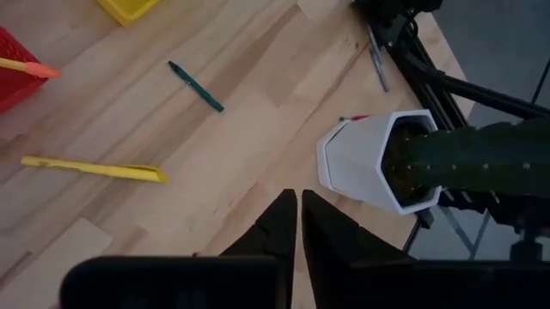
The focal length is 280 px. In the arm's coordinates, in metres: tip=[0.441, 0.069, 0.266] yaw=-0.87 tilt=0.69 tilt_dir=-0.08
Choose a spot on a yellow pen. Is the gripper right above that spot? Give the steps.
Yellow pen: pixel (146, 172)
Spot straight below the gripper: (175, 196)
Error right in the image ≈ -0.036 m
Error up in the image ≈ 0.027 m
Image right, in the arm's axes = (cos(yaw), sin(yaw)) = (cos(-0.87), sin(-0.87)) = (0.645, -0.764)
Image up, in the arm's axes = (-sin(yaw), cos(yaw)) = (0.764, 0.645)
Move = error right × image right + error up × image up = -0.036 × (0.645, -0.764) + 0.027 × (0.764, 0.645) = (-0.003, 0.045) m
Goal = tip + move = (0.441, 0.069) + (-0.003, 0.045) = (0.438, 0.114) m
Length of the move = √((-0.003)² + 0.045²) = 0.045 m
Lined up (within 0.02 m)? 0.045 ≥ 0.02, so no
